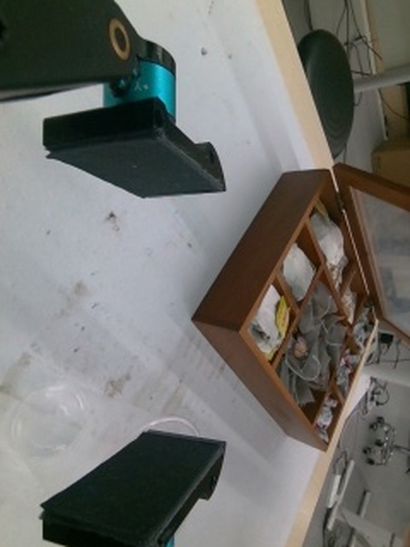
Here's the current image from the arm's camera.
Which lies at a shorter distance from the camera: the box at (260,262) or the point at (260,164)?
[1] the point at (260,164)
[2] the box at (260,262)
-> [2] the box at (260,262)
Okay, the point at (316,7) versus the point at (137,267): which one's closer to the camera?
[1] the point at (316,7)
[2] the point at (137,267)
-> [2] the point at (137,267)
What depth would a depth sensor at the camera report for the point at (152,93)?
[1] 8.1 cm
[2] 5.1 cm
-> [1] 8.1 cm
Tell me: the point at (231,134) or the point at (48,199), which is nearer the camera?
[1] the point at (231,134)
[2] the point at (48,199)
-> [2] the point at (48,199)
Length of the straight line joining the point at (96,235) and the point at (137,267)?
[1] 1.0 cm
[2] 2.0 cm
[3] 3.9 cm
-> [3] 3.9 cm
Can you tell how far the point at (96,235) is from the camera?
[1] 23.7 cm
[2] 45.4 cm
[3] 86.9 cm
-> [1] 23.7 cm
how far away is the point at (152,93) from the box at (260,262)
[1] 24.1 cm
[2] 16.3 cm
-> [1] 24.1 cm
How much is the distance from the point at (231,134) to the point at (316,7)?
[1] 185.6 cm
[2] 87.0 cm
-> [1] 185.6 cm
